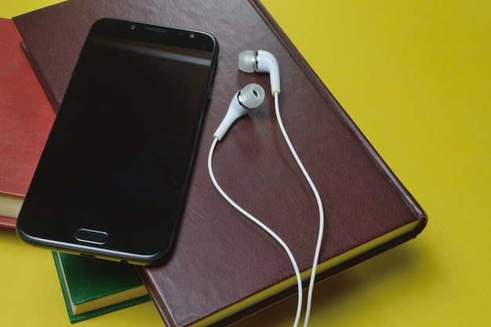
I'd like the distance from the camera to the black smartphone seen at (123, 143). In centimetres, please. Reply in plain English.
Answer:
The black smartphone seen at (123, 143) is at a depth of 46.9 centimetres.
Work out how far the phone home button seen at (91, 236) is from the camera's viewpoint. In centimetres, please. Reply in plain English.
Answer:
In this image, the depth of the phone home button seen at (91, 236) is roughly 43.3 centimetres.
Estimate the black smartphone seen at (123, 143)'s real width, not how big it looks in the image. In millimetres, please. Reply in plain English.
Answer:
The black smartphone seen at (123, 143) is approximately 82 millimetres in width.
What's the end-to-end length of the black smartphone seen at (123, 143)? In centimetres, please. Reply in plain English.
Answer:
Along its longest axis, the black smartphone seen at (123, 143) measures 14.0 centimetres.
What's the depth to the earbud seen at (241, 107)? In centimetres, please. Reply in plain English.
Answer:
The distance between the lens and the earbud seen at (241, 107) is 47.9 centimetres.
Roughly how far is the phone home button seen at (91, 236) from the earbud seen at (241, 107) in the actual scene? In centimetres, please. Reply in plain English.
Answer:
The distance separating the phone home button seen at (91, 236) and the earbud seen at (241, 107) is roughly 11.7 centimetres.
